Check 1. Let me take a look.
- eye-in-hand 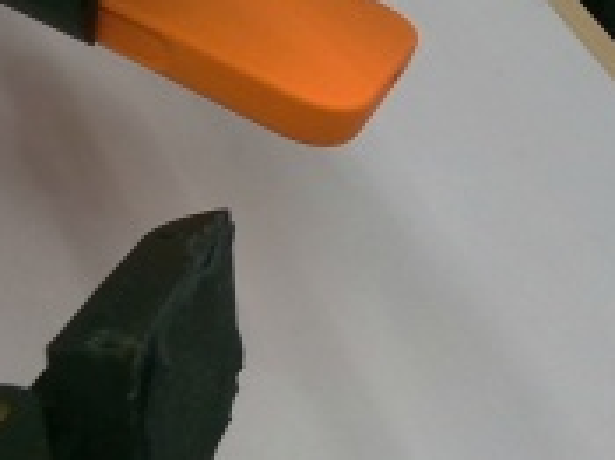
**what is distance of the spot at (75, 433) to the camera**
~71 mm

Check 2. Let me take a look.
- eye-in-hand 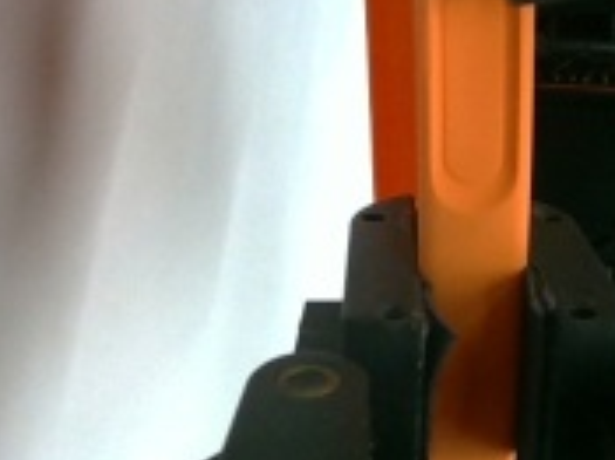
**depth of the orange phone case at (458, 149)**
~81 mm

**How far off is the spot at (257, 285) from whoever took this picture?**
~218 mm

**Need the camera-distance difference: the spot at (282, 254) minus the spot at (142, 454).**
~55 mm

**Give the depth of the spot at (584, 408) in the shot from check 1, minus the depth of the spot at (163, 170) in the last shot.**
100 mm

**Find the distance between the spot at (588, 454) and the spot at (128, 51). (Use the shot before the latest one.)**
~202 mm

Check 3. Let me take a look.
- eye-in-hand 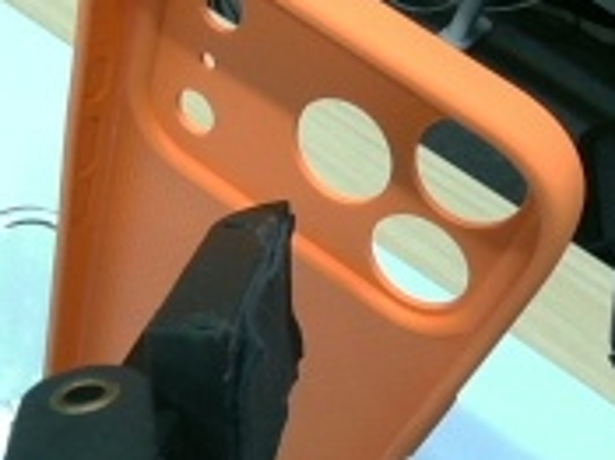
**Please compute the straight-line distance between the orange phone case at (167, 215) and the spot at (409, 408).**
~53 mm

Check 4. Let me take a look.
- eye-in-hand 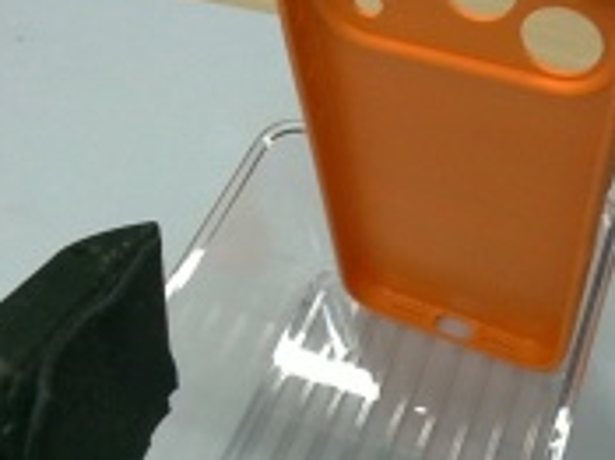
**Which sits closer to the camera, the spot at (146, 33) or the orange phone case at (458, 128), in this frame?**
the orange phone case at (458, 128)

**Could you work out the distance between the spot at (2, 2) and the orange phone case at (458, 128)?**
~303 mm

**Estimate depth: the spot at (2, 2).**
~398 mm

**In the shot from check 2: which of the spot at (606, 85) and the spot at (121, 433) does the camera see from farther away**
the spot at (606, 85)

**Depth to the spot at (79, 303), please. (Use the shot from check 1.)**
~216 mm

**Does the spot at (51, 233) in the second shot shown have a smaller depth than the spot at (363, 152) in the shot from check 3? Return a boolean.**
true

